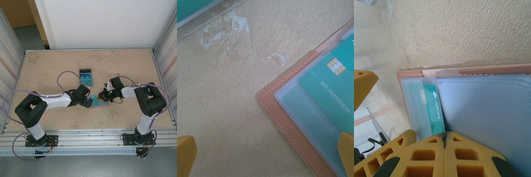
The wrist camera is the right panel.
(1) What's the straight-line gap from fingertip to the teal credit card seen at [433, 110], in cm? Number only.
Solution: 2.2
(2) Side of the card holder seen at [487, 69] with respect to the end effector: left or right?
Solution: right
